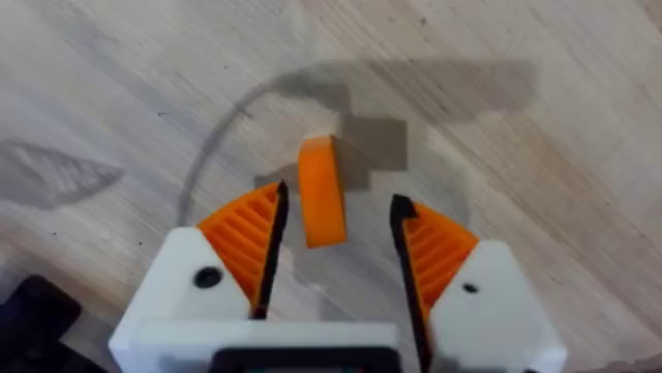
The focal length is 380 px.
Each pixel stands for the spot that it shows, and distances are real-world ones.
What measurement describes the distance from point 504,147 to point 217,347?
0.219m

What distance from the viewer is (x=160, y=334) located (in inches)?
4.69

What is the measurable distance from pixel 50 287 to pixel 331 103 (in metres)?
0.246

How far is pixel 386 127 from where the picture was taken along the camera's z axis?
252 millimetres

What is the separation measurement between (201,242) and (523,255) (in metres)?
0.229

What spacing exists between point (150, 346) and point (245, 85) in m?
0.169

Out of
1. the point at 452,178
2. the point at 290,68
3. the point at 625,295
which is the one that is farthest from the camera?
the point at 625,295

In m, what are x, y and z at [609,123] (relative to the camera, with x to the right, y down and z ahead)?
(0.183, -0.038, 0.252)

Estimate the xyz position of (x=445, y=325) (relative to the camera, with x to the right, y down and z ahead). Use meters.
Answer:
(0.038, 0.051, 0.132)

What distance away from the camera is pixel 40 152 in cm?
25.5

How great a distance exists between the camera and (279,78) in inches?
9.56

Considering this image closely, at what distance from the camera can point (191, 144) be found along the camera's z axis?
254mm

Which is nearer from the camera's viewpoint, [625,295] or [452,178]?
[452,178]

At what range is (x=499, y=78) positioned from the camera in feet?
0.800

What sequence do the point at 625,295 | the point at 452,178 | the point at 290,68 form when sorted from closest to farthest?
the point at 290,68 < the point at 452,178 < the point at 625,295

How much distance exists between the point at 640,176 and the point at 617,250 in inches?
2.21

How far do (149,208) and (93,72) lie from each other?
96mm

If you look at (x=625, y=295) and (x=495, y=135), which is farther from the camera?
(x=625, y=295)

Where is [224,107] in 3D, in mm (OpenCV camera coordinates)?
(-72, -48, 248)

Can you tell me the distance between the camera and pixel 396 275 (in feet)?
0.923

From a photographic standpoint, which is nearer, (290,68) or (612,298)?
(290,68)

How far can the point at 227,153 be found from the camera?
256mm

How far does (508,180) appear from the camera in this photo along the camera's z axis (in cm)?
26.2
